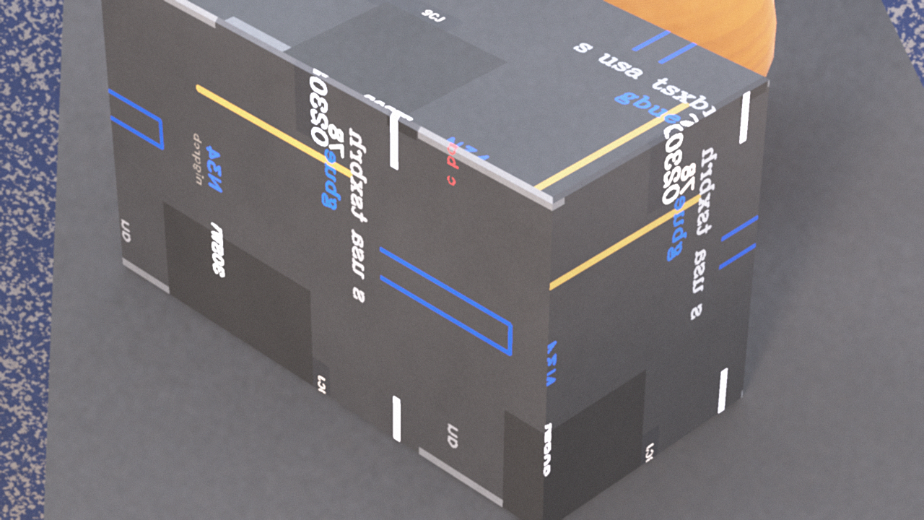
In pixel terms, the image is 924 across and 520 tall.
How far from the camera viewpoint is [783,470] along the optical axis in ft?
1.765

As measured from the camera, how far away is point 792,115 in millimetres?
652

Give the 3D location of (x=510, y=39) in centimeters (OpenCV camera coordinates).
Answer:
(1.0, -4.4, 52.2)

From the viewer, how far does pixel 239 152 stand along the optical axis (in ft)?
1.779

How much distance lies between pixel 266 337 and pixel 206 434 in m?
0.029

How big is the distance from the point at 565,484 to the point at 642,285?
43mm

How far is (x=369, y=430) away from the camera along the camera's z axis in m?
0.548

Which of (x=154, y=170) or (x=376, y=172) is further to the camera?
(x=154, y=170)

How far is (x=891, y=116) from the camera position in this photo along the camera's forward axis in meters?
0.652

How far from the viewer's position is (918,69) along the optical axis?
43.56 inches

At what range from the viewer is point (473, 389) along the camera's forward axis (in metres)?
0.517

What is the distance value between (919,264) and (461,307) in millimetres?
139

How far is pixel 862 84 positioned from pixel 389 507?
0.203m

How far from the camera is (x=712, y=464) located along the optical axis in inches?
21.25

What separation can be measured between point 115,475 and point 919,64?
641 millimetres

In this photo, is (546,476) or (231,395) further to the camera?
(231,395)

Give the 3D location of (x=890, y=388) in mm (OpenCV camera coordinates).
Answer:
(92, 28, 561)

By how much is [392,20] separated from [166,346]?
95mm

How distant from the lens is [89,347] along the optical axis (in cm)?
57.1

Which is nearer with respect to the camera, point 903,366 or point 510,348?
point 510,348

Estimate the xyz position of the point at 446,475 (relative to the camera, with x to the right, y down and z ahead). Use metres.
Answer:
(-0.003, 0.044, 0.536)
